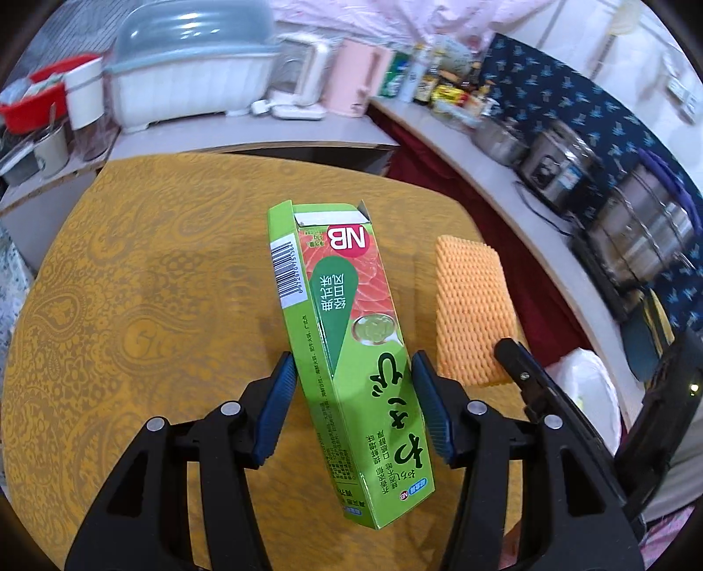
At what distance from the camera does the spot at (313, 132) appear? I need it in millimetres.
about 550 mm

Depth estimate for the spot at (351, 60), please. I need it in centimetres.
about 53.8 cm

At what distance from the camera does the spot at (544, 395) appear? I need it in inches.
about 3.9 in

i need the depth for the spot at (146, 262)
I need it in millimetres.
about 228 mm

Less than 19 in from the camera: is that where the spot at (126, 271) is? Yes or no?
yes

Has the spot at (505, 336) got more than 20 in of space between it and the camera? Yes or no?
no

